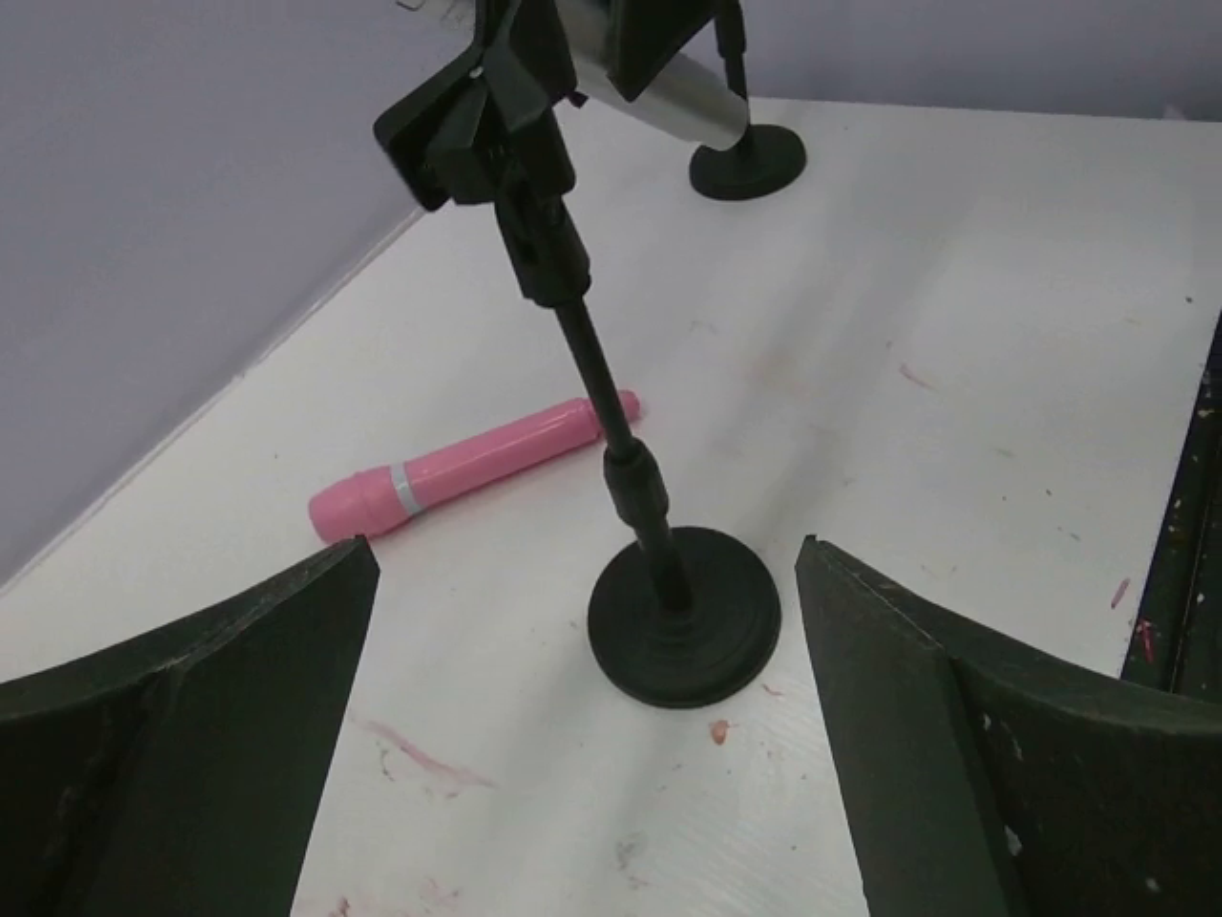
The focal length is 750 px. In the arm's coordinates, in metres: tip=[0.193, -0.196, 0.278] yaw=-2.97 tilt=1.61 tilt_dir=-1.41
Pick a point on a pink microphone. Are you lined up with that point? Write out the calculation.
Pink microphone: at (375, 501)
Spot straight below the gripper: (749, 882)
Gap right in the picture ~ -0.215 m
Gap up in the picture ~ 0.229 m
Picture right, in the arm's axes = (cos(yaw), sin(yaw)) = (cos(-2.97), sin(-2.97)) = (-0.985, -0.171)
Picture up, in the arm's axes = (-sin(yaw), cos(yaw)) = (0.171, -0.985)
Move = gap right * picture right + gap up * picture up = -0.215 * (-0.985, -0.171) + 0.229 * (0.171, -0.985) = (0.251, -0.189) m
Target = tip + move = (0.193, -0.196) + (0.251, -0.189) = (0.444, -0.385) m
Distance to move = sqrt(0.251**2 + (-0.189)**2) = 0.314 m
Lined up (within 0.02 m)? 0.314 >= 0.02, so no
